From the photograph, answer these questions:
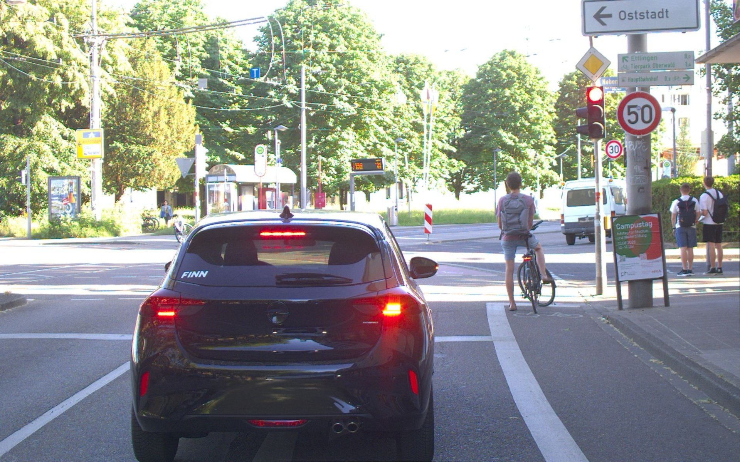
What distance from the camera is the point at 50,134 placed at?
6030cm

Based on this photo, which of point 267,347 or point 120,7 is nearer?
point 267,347

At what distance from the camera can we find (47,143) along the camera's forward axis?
59.4 metres

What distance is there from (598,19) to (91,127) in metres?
49.8

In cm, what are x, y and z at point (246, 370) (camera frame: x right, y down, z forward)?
(-63, 75, 693)

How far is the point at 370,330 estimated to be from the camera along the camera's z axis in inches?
273

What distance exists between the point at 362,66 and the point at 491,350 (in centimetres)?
6394

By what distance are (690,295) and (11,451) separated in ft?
45.6

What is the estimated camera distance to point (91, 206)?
5616cm

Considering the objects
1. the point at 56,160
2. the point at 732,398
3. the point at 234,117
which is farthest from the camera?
the point at 234,117

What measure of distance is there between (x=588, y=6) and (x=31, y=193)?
4695cm

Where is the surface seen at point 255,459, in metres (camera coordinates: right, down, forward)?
(-0.63, 1.30, 7.42)

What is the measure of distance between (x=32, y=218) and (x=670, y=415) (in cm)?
5283

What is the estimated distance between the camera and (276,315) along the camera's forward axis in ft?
23.0

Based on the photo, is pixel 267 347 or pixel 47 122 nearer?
pixel 267 347

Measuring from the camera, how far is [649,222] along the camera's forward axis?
127ft

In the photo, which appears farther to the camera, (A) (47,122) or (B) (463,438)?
(A) (47,122)

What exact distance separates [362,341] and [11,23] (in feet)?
175

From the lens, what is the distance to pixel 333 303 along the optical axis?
23.0 ft

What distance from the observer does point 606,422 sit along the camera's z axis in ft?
29.7

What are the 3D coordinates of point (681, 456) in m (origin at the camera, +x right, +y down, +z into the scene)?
(1.89, 1.38, 7.95)

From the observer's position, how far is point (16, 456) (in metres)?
7.74

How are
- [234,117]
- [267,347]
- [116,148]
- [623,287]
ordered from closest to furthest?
[267,347] < [623,287] < [116,148] < [234,117]
